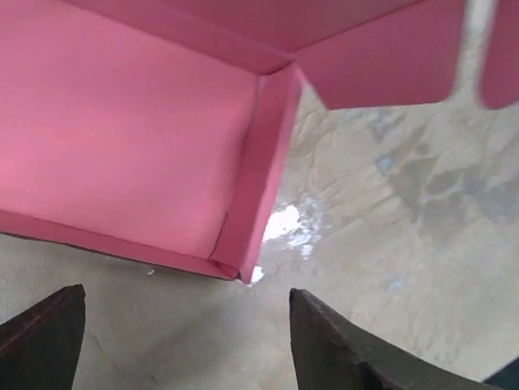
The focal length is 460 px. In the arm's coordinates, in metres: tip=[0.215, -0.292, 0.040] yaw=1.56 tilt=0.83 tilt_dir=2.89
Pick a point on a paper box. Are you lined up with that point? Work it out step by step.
Paper box: at (92, 94)
Spot straight below the gripper: (168, 284)
Gap right in the picture ≈ -0.029 m
Gap up in the picture ≈ 0.070 m
Picture right, in the arm's axes = (cos(yaw), sin(yaw)) = (cos(1.56), sin(1.56)) = (0.011, 1.000)
Picture up, in the arm's axes = (-sin(yaw), cos(yaw)) = (-1.000, 0.011)
Move = gap right * picture right + gap up * picture up = -0.029 * (0.011, 1.000) + 0.070 * (-1.000, 0.011) = (-0.070, -0.028) m
Target = tip + move = (0.215, -0.292) + (-0.070, -0.028) = (0.145, -0.320) m
Distance to move = sqrt((-0.070)^2 + (-0.028)^2) = 0.075 m
Lined up (within 0.02 m)? 0.075 >= 0.02, so no
